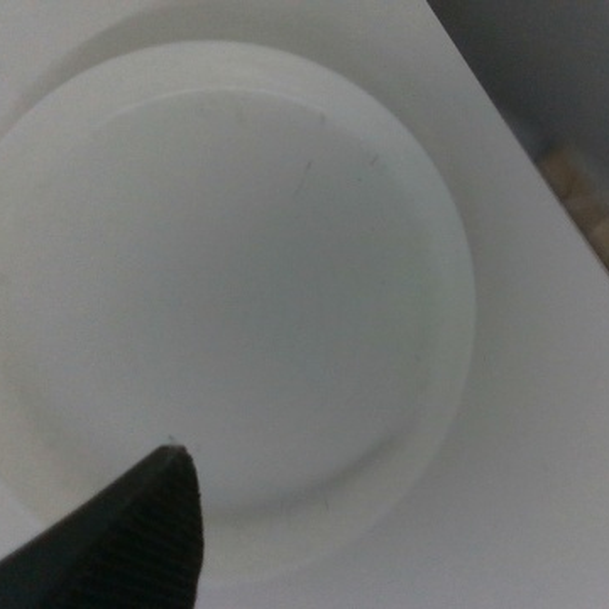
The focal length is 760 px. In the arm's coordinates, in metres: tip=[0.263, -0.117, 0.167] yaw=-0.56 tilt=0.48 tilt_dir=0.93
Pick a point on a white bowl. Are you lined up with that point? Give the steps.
White bowl: pixel (212, 296)
Going straight down, the gripper lands at: (387, 452)
Gap right in the picture ~ -0.064 m
Gap up in the picture ~ 0.055 m
Picture right, in the arm's axes = (cos(yaw), sin(yaw)) = (cos(-0.56), sin(-0.56)) = (0.847, -0.531)
Picture up, in the arm's axes = (-sin(yaw), cos(yaw)) = (0.531, 0.847)
Move = gap right * picture right + gap up * picture up = -0.064 * (0.847, -0.531) + 0.055 * (0.531, 0.847) = (-0.025, 0.081) m
Target = tip + move = (0.263, -0.117) + (-0.025, 0.081) = (0.238, -0.036) m
Length of the move = sqrt((-0.025)**2 + 0.081**2) = 0.085 m
Lined up (within 0.02 m)? 0.085 >= 0.02, so no
